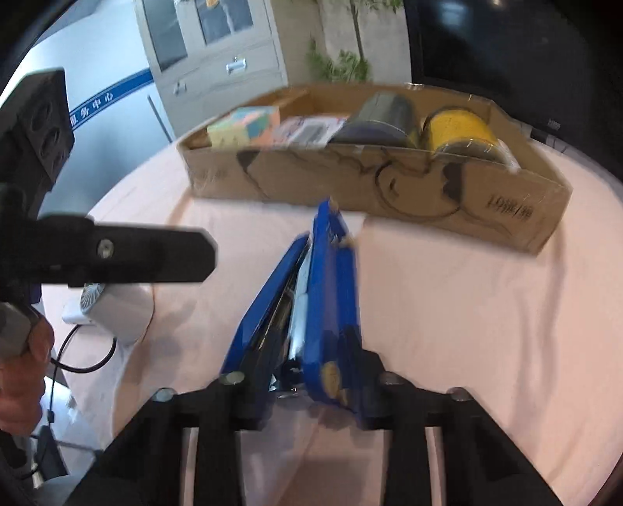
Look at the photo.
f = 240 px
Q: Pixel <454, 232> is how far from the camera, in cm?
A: 21.8
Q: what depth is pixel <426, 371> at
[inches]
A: 6.1
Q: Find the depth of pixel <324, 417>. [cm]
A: 15.0
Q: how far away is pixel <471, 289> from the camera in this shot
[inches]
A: 7.1
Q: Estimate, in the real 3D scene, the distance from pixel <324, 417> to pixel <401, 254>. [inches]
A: 6.2
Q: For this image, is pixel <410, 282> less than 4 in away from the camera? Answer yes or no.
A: No
